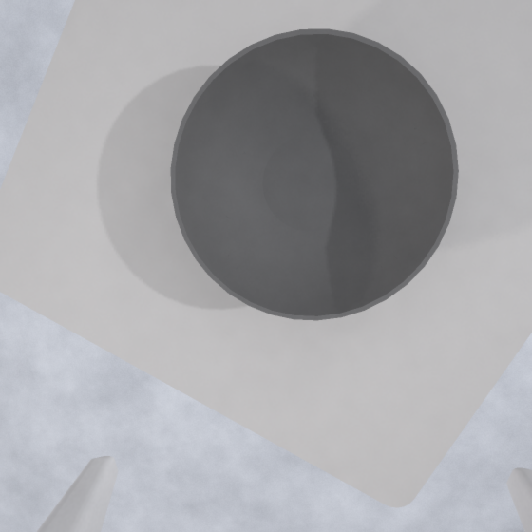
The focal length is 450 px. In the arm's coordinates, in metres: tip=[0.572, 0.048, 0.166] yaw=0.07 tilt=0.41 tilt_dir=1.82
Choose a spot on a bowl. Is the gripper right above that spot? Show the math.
Bowl: pixel (314, 174)
Spot straight below the gripper: (312, 284)
Gap right in the picture ~ -0.001 m
Gap up in the picture ~ 0.080 m
Picture right, in the arm's axes = (cos(yaw), sin(yaw)) = (cos(0.07), sin(0.07)) = (0.998, 0.070)
Picture up, in the arm's axes = (-sin(yaw), cos(yaw)) = (-0.070, 0.998)
Move = gap right * picture right + gap up * picture up = -0.001 * (0.998, 0.070) + 0.080 * (-0.070, 0.998) = (-0.007, 0.080) m
Goal = tip + move = (0.572, 0.048) + (-0.007, 0.080) = (0.565, 0.128) m
Length of the move = sqrt((-0.007)**2 + 0.080**2) = 0.080 m
Lined up (within 0.02 m)? 0.080 >= 0.02, so no
